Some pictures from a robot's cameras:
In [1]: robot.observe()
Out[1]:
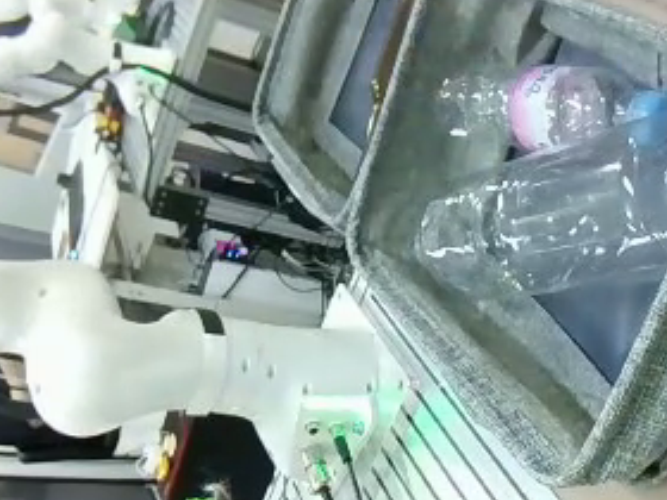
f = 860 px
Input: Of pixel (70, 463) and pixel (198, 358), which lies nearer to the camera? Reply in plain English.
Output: The nearer one is pixel (198, 358).
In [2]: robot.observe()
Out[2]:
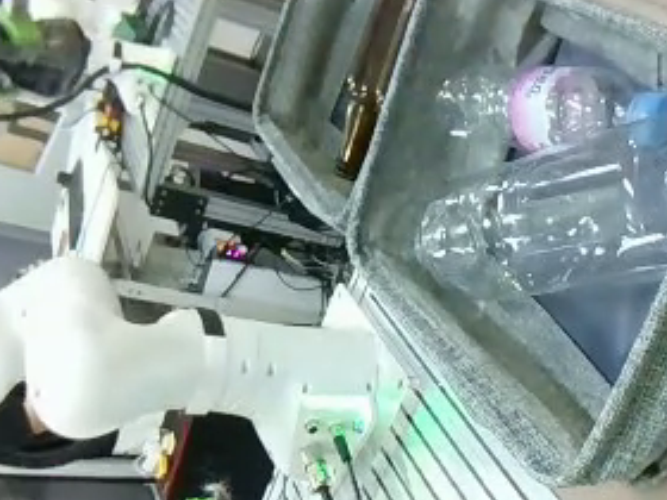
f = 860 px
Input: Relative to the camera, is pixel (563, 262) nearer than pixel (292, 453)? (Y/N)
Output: Y
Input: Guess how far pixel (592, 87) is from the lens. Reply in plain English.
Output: Depth: 0.508 m.
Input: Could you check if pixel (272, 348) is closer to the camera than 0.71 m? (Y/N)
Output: N
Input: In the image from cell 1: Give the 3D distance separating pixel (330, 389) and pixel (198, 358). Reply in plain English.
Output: Estimated: 0.153 m.
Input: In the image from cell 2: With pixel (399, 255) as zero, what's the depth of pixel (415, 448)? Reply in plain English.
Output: 0.292 m farther.
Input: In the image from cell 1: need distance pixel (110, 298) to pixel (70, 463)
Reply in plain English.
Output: Roughly 2.956 m in a straight line.
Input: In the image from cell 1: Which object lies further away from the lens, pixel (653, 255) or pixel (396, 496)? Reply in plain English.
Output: Pixel (396, 496).
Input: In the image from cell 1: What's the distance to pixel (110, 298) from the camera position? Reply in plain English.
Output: I'd estimate 0.928 m.
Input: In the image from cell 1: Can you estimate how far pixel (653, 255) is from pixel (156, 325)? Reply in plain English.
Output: Roughly 0.632 m in a straight line.
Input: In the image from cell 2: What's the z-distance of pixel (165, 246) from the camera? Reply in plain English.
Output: About 2.681 m from the camera.
